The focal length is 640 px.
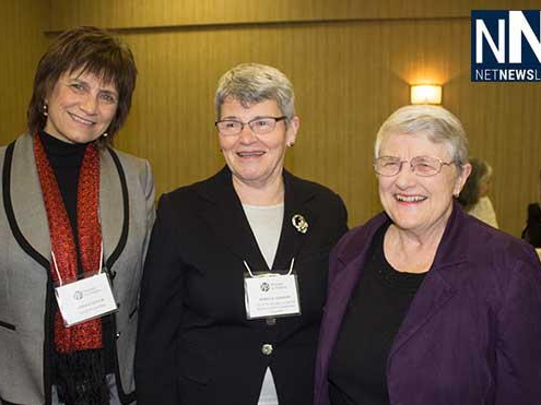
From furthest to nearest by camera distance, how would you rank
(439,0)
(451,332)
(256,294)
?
(439,0) → (256,294) → (451,332)

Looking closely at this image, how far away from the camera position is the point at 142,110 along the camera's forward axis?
947 cm

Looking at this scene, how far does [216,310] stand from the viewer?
2.03m

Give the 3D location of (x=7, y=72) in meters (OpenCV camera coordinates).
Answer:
(-3.58, -1.77, 8.68)

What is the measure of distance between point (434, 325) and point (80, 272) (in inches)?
42.5

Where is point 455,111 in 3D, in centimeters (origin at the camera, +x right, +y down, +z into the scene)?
(245, -120, 857)

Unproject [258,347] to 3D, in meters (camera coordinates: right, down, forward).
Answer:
(-0.04, 0.46, 2.03)

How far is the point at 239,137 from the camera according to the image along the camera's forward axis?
2.08 m

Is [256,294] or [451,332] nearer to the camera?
[451,332]

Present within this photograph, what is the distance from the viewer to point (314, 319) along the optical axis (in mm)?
2126

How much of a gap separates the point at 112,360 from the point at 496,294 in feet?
3.93

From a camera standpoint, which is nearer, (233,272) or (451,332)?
(451,332)

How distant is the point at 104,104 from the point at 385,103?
7.00m

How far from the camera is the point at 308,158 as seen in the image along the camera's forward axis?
8.99m

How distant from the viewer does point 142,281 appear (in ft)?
6.89

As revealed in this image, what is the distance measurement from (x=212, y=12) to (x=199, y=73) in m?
0.87

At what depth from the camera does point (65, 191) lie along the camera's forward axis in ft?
6.91

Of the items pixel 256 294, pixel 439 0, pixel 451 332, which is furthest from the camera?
pixel 439 0

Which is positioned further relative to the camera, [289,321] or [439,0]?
[439,0]

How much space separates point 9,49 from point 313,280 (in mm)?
7924

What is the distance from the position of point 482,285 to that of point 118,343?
115cm

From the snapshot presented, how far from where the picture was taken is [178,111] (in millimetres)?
9347

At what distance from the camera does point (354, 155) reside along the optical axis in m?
8.89
